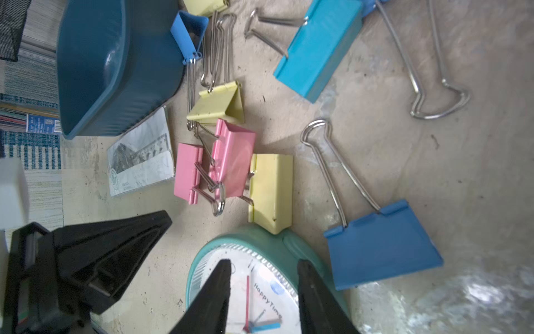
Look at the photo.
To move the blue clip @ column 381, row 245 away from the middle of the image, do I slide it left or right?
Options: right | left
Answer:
right
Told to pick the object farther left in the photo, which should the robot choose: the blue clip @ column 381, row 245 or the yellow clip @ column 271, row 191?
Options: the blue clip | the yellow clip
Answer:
the yellow clip
